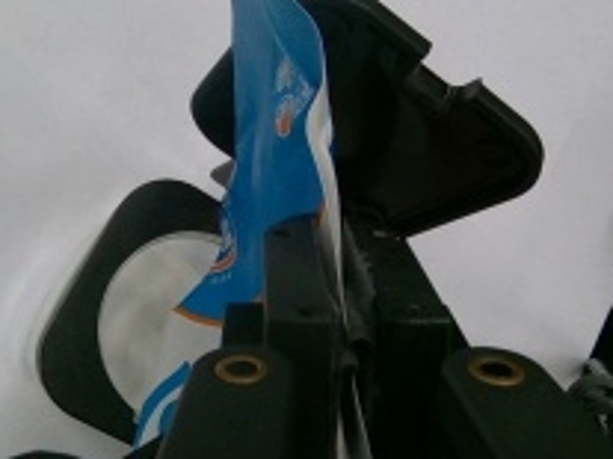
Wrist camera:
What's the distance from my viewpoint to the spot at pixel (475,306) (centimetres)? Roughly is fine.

34 centimetres

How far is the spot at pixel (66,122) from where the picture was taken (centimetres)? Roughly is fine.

25 centimetres

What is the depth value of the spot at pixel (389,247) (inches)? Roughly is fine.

5 inches

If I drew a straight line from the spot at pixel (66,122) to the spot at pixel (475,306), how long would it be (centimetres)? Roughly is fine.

22 centimetres

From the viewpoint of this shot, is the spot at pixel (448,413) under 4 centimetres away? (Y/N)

N

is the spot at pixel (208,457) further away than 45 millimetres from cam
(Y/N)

Y

